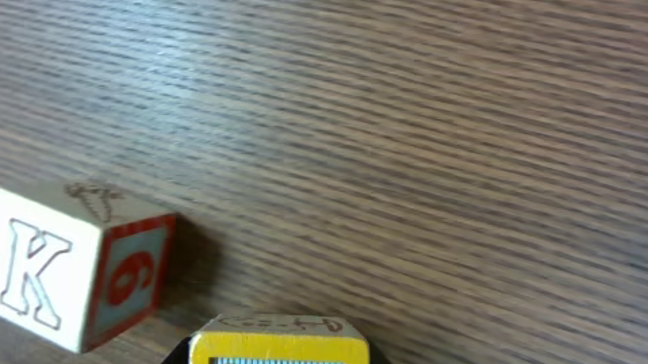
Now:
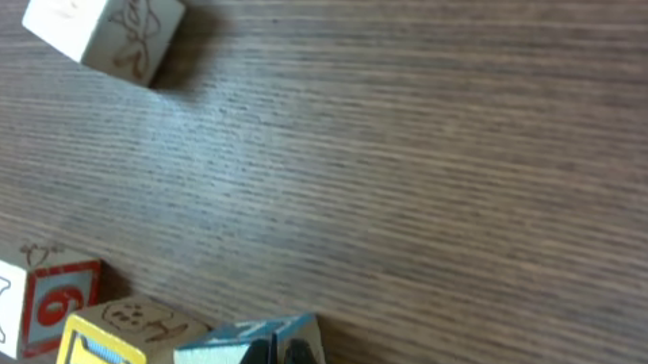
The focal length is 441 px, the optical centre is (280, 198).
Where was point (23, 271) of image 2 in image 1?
[96, 229]
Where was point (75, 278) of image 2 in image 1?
[147, 238]
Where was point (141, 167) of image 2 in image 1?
[250, 86]
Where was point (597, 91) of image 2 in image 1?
out of view
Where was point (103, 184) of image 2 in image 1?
[185, 106]
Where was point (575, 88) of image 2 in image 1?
out of view
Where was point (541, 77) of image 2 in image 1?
out of view
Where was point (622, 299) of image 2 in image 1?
out of view
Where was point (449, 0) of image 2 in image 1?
out of view
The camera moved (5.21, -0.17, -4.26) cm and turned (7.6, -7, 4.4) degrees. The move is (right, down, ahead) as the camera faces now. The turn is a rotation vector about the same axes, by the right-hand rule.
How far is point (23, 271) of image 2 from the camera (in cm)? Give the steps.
Match in image 1: (96, 229)
Lens distortion: small
With the camera's turn undone = (96, 229) rotated by (-7.6, 7, -4.4) degrees = (159, 298)
Shift in x = 159 - 23 = 136 px
Pixels from centre = 159 - 280 = -121 px
Depth = (focal length · move right - pixels from centre · move ahead) / shift = (441 · 5.21 - (-121) · (-4.26)) / 136 = (2297.61 - 515.46) / 136 = 1782.15 / 136 = 13.1 cm
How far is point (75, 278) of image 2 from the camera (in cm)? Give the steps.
Match in image 1: (147, 238)
Lens distortion: small
With the camera's turn undone = (147, 238) rotated by (-7.6, 7, -4.4) degrees = (207, 304)
Shift in x = 207 - 75 = 132 px
Pixels from centre = 207 - 280 = -73 px
Depth = (focal length · move right - pixels from centre · move ahead) / shift = (441 · 5.21 - (-73) · (-4.26)) / 132 = (2297.61 - 310.98) / 132 = 1986.63 / 132 = 15.1 cm
